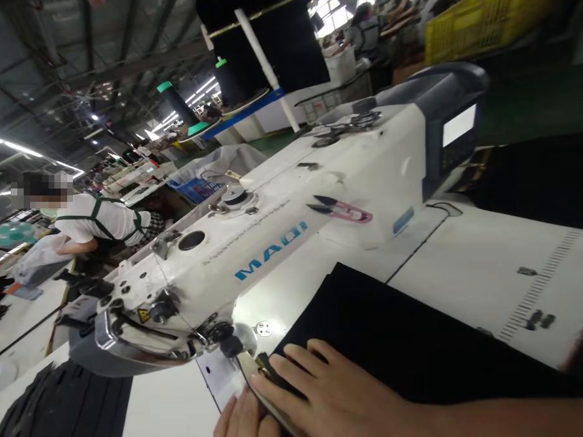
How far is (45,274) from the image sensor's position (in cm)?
82.2

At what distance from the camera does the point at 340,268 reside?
32.0 centimetres

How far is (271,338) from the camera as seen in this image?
0.939 feet

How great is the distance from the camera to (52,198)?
2.821 feet

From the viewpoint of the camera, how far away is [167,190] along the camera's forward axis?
1652 millimetres

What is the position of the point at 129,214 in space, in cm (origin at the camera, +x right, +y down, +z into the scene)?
(-109.0, -3.7, 111.7)

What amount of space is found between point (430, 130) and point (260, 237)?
26.8 cm

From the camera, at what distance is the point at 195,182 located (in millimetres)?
1256

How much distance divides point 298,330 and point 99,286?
0.27 meters

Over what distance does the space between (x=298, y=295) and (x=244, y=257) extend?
8.44 inches

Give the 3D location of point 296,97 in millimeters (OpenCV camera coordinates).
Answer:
(49, -2123, 2724)

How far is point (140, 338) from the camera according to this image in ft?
0.43

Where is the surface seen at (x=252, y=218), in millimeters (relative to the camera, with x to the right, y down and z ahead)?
(-35, 0, 178)

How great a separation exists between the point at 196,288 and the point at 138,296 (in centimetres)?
4.7

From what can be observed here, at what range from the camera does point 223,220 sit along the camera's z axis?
18.2 centimetres

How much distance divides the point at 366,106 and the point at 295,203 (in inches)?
5.81

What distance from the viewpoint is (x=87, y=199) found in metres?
0.92
